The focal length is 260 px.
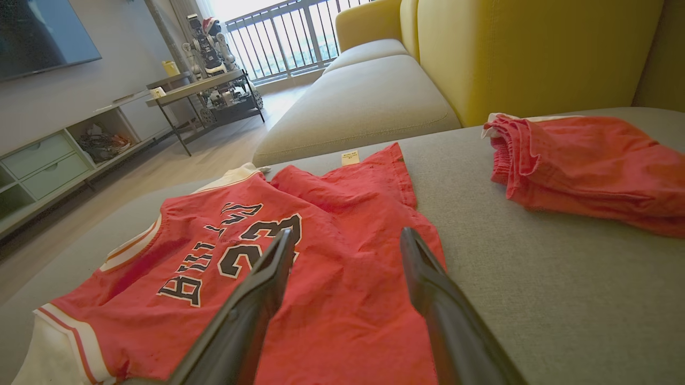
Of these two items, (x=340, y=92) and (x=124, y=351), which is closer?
(x=124, y=351)

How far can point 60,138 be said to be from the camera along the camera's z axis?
1.740 m

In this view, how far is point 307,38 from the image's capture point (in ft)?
11.374

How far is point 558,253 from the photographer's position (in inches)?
8.16

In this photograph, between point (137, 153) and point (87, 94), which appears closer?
point (87, 94)

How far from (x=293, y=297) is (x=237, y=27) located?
13.665ft

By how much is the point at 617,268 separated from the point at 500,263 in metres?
0.078

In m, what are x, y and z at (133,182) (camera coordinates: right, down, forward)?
(-1.570, -0.072, 1.971)

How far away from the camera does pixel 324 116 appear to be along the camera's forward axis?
791mm

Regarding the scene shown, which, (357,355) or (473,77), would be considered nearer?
(357,355)

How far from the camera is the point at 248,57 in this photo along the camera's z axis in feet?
12.036

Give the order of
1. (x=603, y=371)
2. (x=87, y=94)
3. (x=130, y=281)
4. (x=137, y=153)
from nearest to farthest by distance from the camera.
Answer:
(x=603, y=371) → (x=130, y=281) → (x=87, y=94) → (x=137, y=153)

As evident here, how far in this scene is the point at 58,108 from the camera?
1.955 meters

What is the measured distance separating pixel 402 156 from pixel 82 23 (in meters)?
3.298

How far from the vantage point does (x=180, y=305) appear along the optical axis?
25.5 centimetres

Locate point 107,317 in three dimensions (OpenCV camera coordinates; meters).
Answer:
(-0.230, 0.123, 0.252)

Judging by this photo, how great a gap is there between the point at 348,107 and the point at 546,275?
69.0 cm

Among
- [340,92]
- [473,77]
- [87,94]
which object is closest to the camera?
[473,77]

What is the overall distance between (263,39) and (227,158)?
247.3cm

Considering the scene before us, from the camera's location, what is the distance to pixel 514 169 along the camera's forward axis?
238mm

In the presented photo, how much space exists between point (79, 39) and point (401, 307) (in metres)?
3.223

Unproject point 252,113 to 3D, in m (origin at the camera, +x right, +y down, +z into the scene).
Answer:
(-0.868, -0.759, 2.567)

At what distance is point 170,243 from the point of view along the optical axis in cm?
32.9
